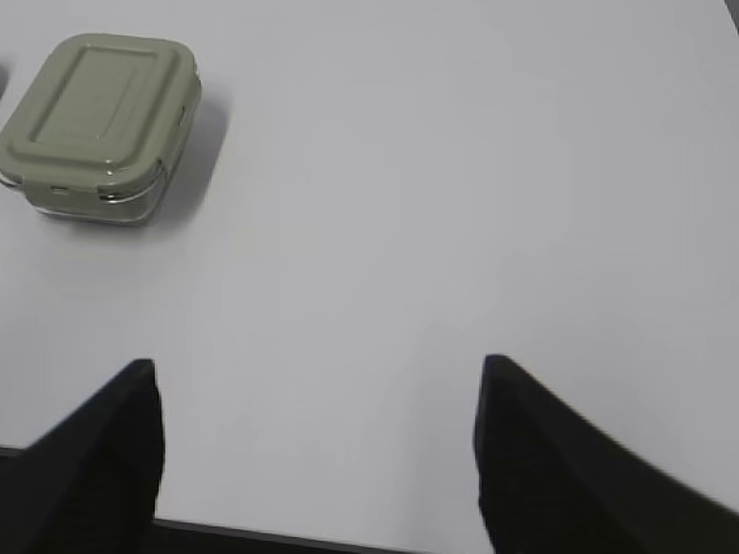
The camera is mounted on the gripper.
the lunch box at pixel x=99, y=108 lateral displacement from the jaws (meters; count right as positive) ... -0.13
the lunch box at pixel x=99, y=108 forward separation from the gripper tips along the approach axis (meters) ... 0.31
